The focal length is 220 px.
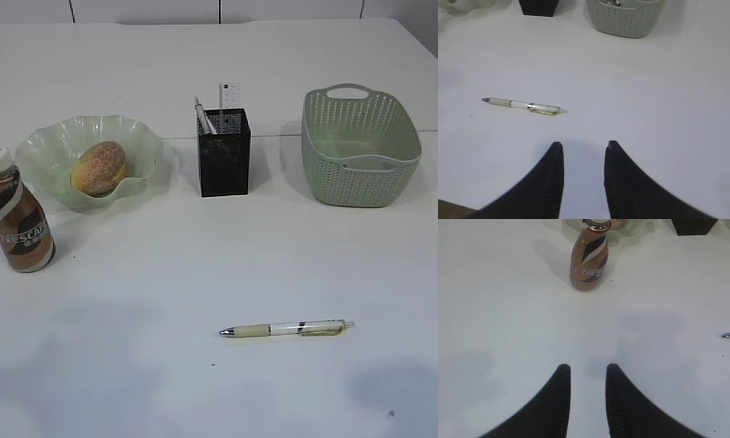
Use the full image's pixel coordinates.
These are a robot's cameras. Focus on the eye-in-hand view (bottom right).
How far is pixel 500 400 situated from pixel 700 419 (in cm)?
29.7

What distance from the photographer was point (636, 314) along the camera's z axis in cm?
40.2

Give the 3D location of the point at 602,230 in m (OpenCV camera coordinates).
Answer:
(0.024, -0.118, 0.293)

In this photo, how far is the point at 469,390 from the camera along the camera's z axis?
1.052 ft

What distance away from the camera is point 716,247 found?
0.495 meters

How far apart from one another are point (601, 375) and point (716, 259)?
1.179ft

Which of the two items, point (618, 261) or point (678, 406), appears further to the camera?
point (618, 261)

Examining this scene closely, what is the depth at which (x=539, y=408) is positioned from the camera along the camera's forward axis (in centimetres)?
7.7

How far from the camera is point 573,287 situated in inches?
16.18

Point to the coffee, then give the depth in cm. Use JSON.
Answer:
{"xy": [589, 262], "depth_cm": 33.5}

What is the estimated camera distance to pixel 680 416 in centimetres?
33.8

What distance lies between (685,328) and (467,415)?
0.369 metres

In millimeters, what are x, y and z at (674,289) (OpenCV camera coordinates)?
(174, -60, 434)

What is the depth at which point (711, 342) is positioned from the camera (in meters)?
0.396

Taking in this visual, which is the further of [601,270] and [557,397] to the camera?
[601,270]

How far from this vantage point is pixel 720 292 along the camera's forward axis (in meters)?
0.442

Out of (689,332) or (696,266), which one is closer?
(689,332)

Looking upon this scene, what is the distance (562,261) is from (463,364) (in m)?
0.244
